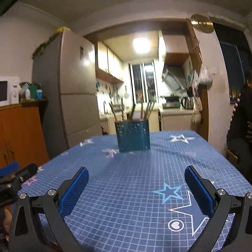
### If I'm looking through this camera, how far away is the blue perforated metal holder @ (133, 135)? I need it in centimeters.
50.6 cm

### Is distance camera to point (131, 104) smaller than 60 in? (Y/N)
N

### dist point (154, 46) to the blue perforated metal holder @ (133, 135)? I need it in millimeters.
2753 mm

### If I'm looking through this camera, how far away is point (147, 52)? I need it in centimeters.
272.5 cm

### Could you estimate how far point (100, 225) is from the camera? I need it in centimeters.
16.1 cm

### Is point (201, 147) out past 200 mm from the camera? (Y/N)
Y

